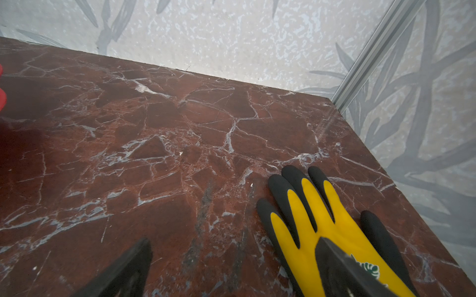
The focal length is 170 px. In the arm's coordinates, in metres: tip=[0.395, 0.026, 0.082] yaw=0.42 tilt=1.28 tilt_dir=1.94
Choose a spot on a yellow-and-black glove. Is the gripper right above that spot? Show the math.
Yellow-and-black glove: pixel (316, 215)
Going straight down, the gripper lands at: (215, 277)
Gap right in the picture ≈ 0.098 m
Gap up in the picture ≈ 0.046 m
Picture right, in the arm's axes = (cos(yaw), sin(yaw)) = (cos(0.42), sin(0.42)) = (0.913, 0.408)
Picture up, in the arm's axes = (-sin(yaw), cos(yaw)) = (-0.408, 0.913)
Move = gap right * picture right + gap up * picture up = 0.098 * (0.913, 0.408) + 0.046 * (-0.408, 0.913) = (0.071, 0.082) m
Target = tip + move = (0.395, 0.026) + (0.071, 0.082) = (0.466, 0.108) m
Length of the move = sqrt(0.071^2 + 0.082^2) = 0.108 m
Lined up (within 0.02 m)? 0.108 >= 0.02, so no
